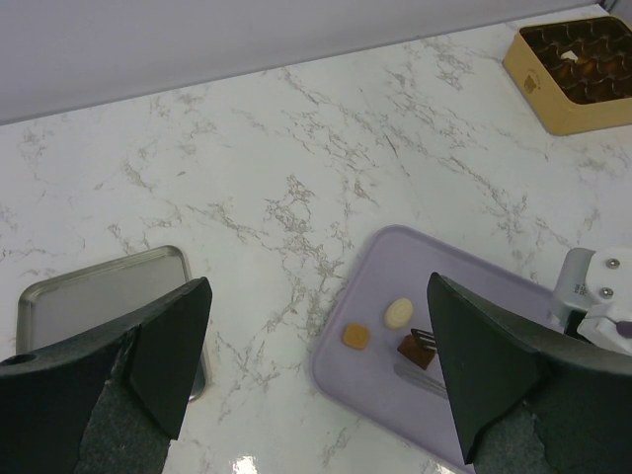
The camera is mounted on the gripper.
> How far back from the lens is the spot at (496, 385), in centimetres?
9.2 centimeters.
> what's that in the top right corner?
a tan box with a dark, divided inside
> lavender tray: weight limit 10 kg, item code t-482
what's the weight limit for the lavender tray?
10 kg
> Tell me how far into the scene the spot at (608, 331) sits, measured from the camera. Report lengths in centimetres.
18.0 centimeters.
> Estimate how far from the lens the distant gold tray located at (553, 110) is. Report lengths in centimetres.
54.8 centimeters.
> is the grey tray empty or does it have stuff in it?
the part of it that shows looks empty.
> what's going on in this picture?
a gripper with two dark fingers is over a white marbled surface, with a lavender tray holding a few small pieces, a grey tray on the left and a tan box with a dark inside at the far corner.
